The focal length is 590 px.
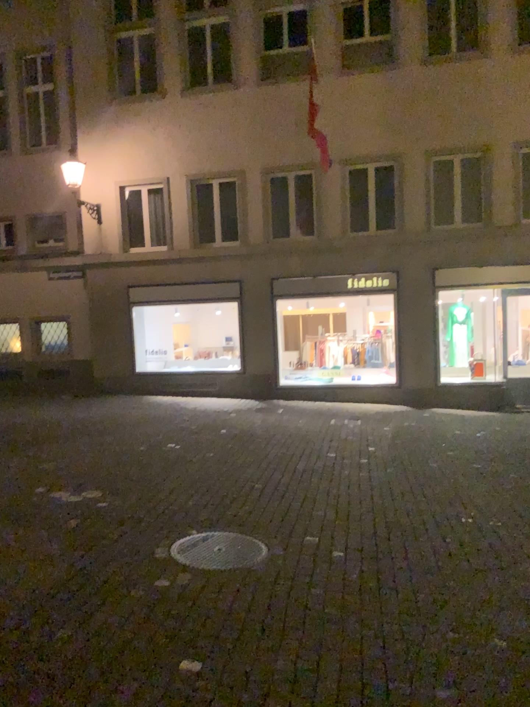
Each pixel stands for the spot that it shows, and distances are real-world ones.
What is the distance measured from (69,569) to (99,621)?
691 millimetres

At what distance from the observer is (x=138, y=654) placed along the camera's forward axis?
3.06 metres

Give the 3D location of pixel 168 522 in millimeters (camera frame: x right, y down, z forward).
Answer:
(-775, 1430, 4797)

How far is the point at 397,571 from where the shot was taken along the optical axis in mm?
4184

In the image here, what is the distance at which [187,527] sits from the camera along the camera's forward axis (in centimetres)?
473

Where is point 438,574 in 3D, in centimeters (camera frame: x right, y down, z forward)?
(123, 161, 416)

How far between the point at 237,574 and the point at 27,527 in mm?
1677

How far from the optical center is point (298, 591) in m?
3.84

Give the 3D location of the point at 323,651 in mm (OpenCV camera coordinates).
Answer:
(315, 1628, 3145)

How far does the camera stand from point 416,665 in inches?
119

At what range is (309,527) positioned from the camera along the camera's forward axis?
489 cm

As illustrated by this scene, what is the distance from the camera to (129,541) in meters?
4.42

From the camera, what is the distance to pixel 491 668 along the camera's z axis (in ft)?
9.84

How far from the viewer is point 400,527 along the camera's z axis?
4.99 meters
